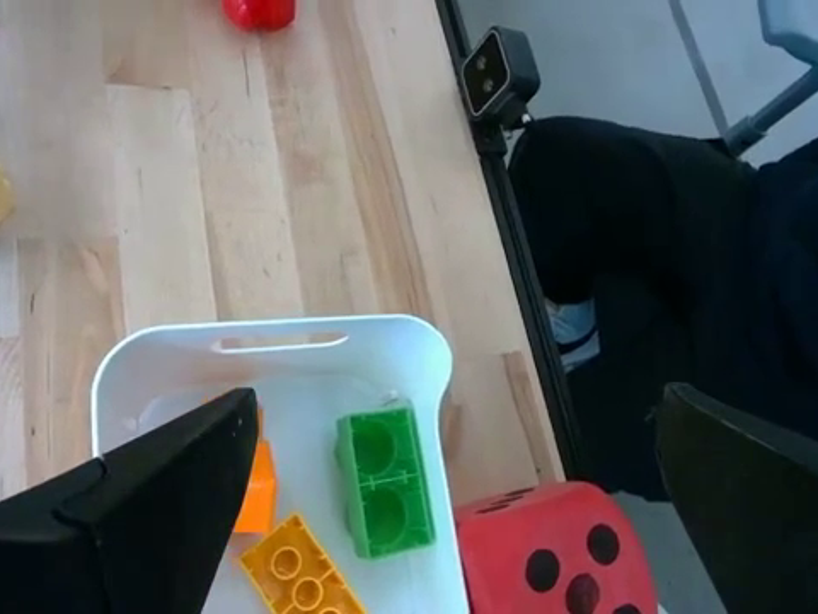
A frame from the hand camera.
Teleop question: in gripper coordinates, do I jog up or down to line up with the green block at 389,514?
The gripper should go down.
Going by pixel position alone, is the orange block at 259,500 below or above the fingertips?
In the image, the orange block at 259,500 is below the fingertips.
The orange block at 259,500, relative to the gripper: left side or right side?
I'd say left.
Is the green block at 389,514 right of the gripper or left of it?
Going by the photo, left.
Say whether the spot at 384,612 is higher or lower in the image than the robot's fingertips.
In the image, the spot at 384,612 appears lower than the robot's fingertips.
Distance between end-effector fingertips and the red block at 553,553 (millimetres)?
152 millimetres away.
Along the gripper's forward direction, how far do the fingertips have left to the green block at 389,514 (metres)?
0.108 metres.
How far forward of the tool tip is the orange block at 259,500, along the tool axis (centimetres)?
7.2 centimetres.
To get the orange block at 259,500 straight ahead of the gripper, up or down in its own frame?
Go down.
